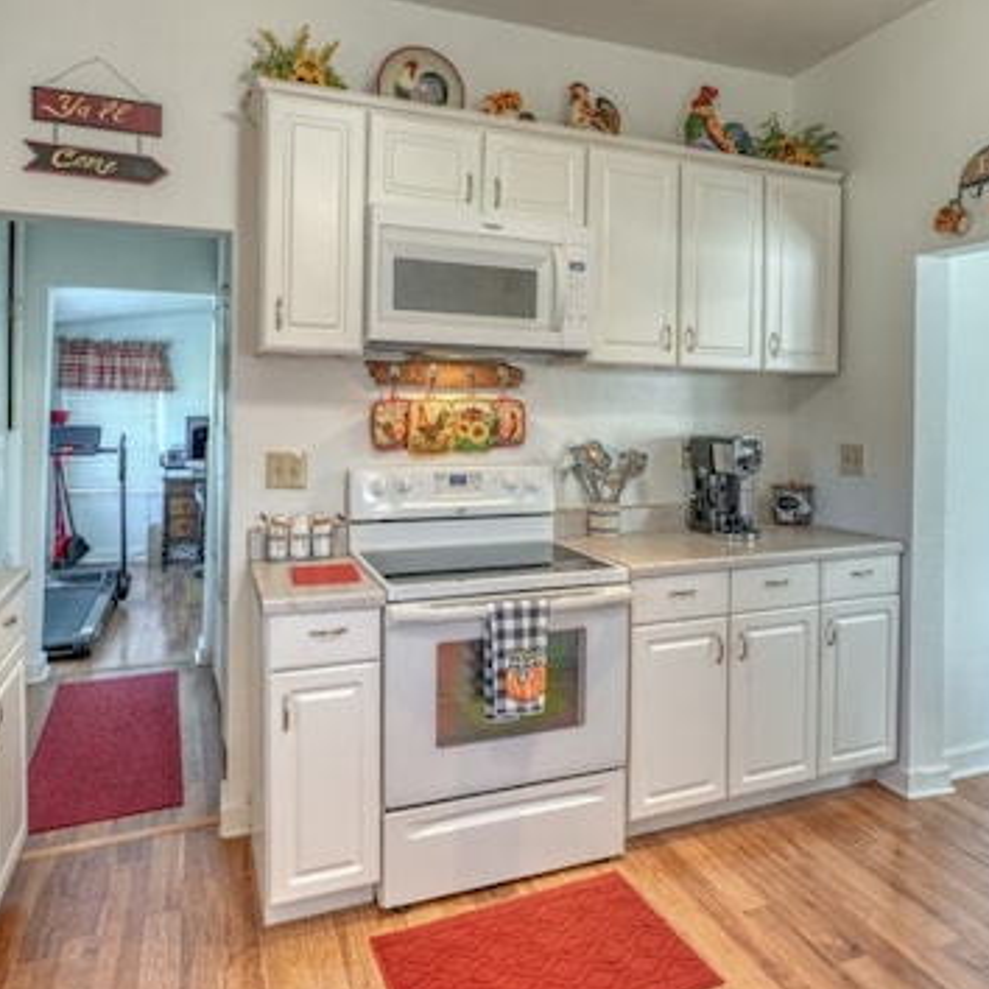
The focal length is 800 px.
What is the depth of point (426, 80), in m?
2.787
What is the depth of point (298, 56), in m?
2.504
